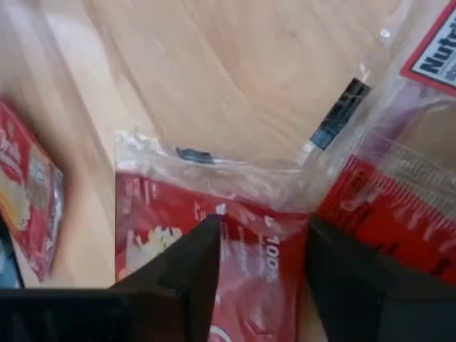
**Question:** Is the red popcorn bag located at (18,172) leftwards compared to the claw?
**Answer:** yep

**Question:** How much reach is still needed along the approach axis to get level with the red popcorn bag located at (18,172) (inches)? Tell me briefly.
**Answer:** Looks like 3.9in.

